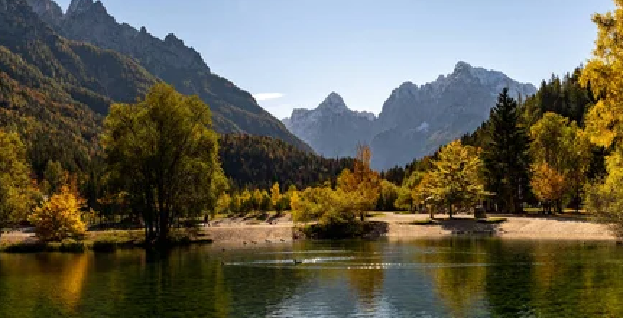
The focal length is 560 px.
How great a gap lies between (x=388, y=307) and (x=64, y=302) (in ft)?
59.6

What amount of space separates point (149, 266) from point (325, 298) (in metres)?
24.8

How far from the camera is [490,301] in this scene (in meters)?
30.8

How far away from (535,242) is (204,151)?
44.3m

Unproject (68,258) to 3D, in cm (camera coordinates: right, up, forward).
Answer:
(-2838, -1157, 6375)

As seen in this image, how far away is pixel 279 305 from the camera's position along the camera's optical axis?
3040 cm

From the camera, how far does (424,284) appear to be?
124ft

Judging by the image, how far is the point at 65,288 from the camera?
122 feet

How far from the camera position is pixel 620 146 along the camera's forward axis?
60.1 meters

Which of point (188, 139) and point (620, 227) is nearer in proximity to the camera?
point (620, 227)

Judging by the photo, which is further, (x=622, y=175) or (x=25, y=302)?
(x=622, y=175)

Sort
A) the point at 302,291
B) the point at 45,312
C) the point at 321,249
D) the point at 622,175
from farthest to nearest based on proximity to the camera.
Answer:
1. the point at 321,249
2. the point at 622,175
3. the point at 302,291
4. the point at 45,312

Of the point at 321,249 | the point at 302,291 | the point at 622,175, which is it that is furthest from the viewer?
the point at 321,249

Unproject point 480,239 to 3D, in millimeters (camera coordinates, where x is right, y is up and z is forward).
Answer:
(22977, -10983, 79385)

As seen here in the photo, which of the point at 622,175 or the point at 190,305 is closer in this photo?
the point at 190,305

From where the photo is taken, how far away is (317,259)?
56.7 metres

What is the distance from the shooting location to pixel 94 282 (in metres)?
40.1

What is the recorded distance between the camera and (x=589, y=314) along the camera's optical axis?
26.4 m

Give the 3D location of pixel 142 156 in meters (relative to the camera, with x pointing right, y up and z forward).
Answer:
(-22.55, 0.30, 73.55)

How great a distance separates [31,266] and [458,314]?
141 ft

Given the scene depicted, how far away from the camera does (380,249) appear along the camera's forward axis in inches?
2646

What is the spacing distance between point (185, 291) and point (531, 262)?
1139 inches

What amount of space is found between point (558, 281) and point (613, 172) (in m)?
25.5
